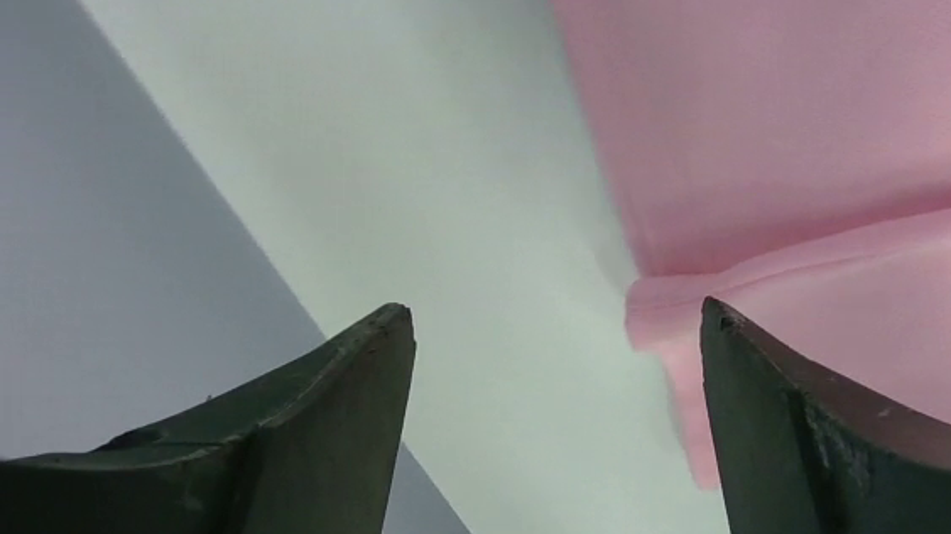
Input: How far off are the gripper fingertips from the pink t-shirt located at column 811, row 65? Answer in centimeters. A rough figure will do.
Output: 9
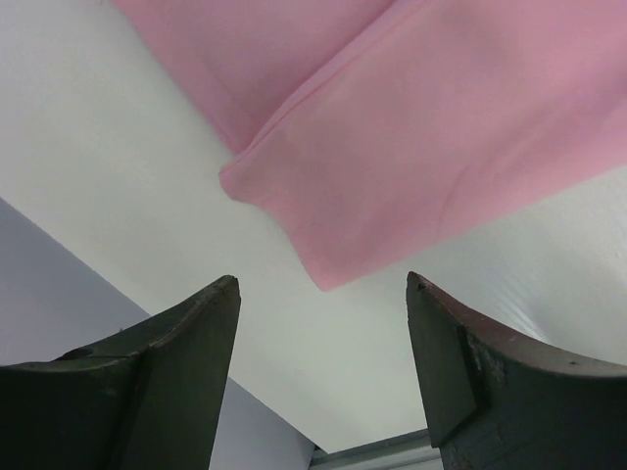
Input: How far off are the gripper fingertips from the pink shirt located at column 441, row 147? Answer in centimeters. A rough figure will do.
Output: 9
